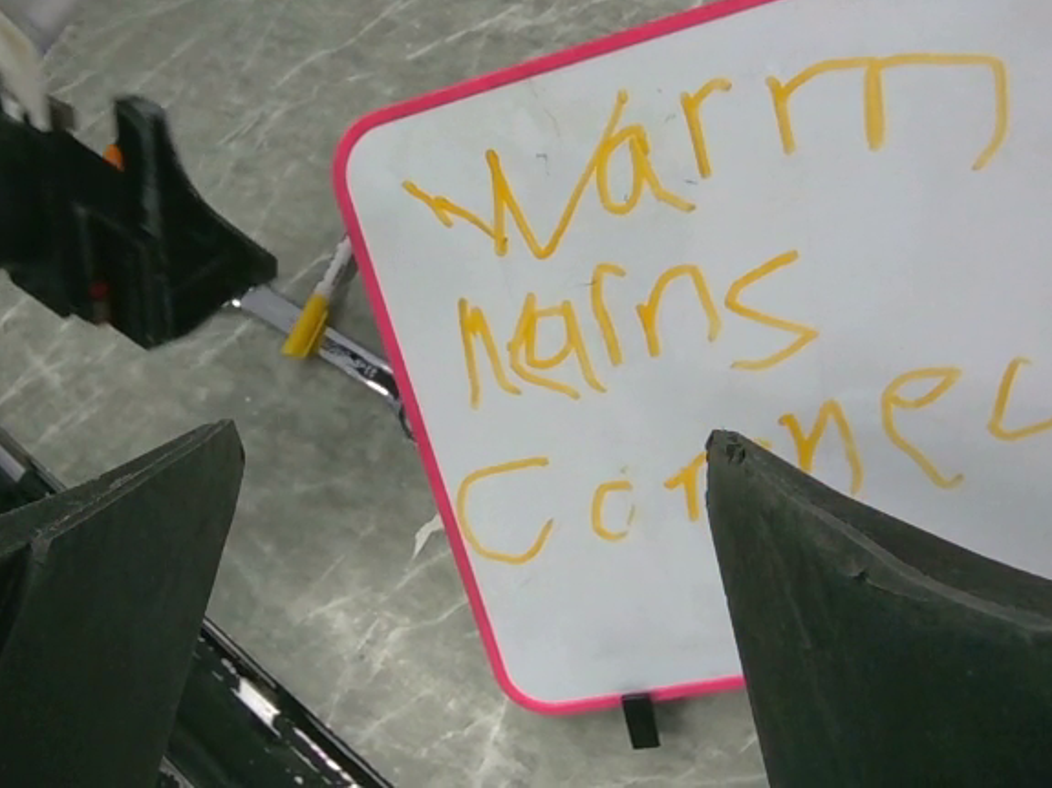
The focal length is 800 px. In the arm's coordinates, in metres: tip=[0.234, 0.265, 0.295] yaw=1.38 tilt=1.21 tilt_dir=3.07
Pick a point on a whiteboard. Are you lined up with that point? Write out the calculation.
Whiteboard: at (879, 185)
Spot straight below the gripper: (636, 536)
Gap right in the picture: about 0.105 m
Gap up in the picture: about 0.118 m
Picture right, in the arm's axes = (cos(yaw), sin(yaw)) = (cos(1.38), sin(1.38)) = (0.190, 0.982)
Picture up, in the arm's axes = (-sin(yaw), cos(yaw)) = (-0.982, 0.190)
Move = gap right * picture right + gap up * picture up = 0.105 * (0.190, 0.982) + 0.118 * (-0.982, 0.190) = (-0.096, 0.126) m
New position = tip + move = (0.234, 0.265) + (-0.096, 0.126) = (0.138, 0.391) m
Distance to move = sqrt((-0.096)^2 + 0.126^2) = 0.158 m
Lined up (within 0.02 m)? 0.158 >= 0.02, so no
